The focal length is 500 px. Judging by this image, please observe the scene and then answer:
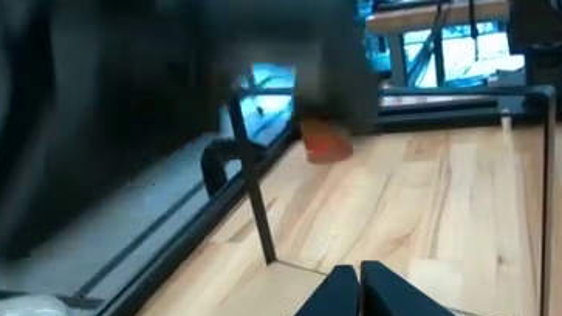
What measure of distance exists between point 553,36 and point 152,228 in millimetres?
2239

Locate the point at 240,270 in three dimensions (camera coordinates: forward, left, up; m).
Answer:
(0.466, 0.037, -0.106)

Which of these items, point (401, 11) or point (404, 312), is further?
point (401, 11)

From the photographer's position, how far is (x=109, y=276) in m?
2.173

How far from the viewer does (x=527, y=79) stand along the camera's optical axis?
644 mm

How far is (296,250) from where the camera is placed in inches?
18.80

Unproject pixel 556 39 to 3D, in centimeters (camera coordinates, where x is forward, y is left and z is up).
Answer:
(59.2, -33.0, 14.2)

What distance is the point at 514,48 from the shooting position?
623 mm

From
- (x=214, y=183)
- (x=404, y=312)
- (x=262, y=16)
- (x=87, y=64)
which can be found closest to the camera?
(x=404, y=312)

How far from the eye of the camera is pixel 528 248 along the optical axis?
39.9cm

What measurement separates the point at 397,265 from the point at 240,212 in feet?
0.731

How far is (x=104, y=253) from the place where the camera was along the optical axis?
2.394 m

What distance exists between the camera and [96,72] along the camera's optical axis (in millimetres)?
146

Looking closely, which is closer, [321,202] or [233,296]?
[233,296]

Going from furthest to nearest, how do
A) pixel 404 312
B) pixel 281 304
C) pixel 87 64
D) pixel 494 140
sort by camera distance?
1. pixel 494 140
2. pixel 281 304
3. pixel 87 64
4. pixel 404 312

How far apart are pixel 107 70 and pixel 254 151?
0.546 m

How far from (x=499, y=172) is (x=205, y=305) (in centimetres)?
34.2

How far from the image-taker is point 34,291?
2.187 m

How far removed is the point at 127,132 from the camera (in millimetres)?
156

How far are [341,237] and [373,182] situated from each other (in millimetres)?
125

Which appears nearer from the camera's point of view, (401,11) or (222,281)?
(222,281)

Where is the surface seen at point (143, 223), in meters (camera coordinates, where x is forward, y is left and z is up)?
(2.609, 0.708, -0.344)

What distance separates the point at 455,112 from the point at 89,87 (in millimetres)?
625
